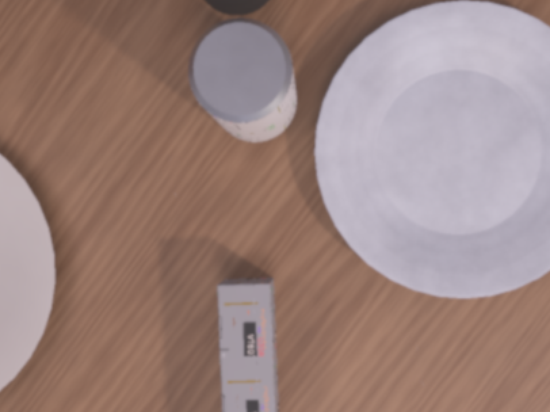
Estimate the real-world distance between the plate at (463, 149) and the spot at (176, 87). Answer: 0.236 m
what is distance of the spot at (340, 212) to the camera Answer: 0.521 m
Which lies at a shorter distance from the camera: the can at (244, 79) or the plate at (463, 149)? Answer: the can
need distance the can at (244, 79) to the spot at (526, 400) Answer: 0.340 m
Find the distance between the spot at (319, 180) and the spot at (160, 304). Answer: 0.164 m
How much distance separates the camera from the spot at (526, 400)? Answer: 0.531 m
